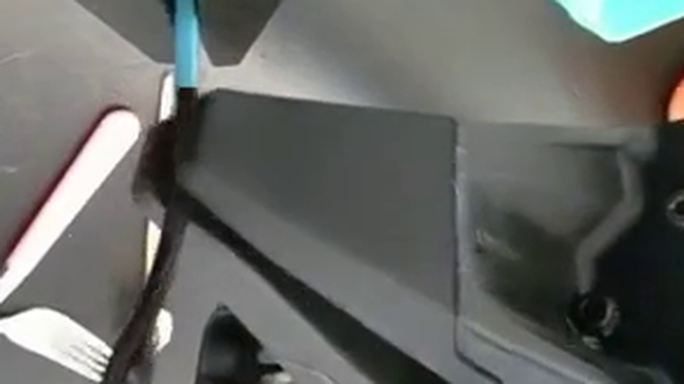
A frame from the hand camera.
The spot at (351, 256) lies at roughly four inches from the camera.
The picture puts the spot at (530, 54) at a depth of eighteen inches.
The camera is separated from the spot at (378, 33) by fifteen inches.
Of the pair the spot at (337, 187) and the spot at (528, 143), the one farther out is the spot at (528, 143).
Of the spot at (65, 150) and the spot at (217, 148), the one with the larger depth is the spot at (65, 150).
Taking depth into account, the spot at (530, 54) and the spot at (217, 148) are sixteen inches apart.
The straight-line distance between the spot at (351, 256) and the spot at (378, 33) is twelve inches.
